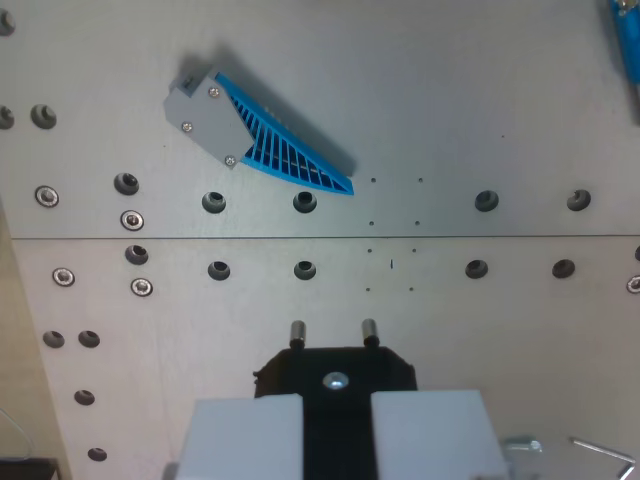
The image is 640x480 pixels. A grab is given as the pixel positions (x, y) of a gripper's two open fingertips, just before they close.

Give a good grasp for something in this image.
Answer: [[235, 174], [290, 110]]

